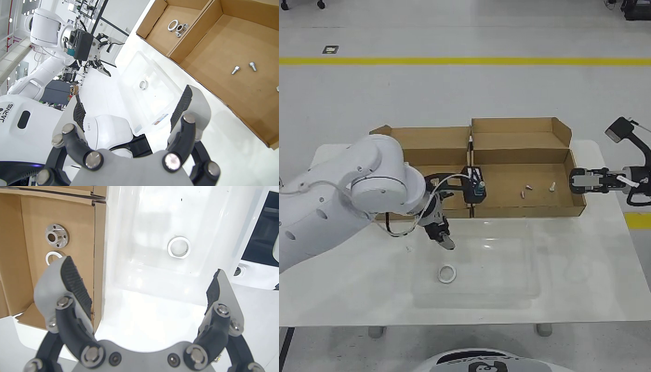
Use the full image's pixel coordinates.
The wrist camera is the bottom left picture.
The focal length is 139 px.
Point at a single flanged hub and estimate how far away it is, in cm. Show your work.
Position in the image: (57, 237)
Opposite edges: (50, 245), (63, 227)
Span in pixels = √((63 − 50)² + (245 − 227)²) = 22 px
True span ≈ 4.9 cm
Depth = focal length × true span ÷ span in pixels = 139 × 4.9 ÷ 22 = 31.0 cm
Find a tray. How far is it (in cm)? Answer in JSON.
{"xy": [253, 195], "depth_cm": 25.6}
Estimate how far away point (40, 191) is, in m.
0.227
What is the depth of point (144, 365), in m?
0.057
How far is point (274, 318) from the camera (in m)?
1.169
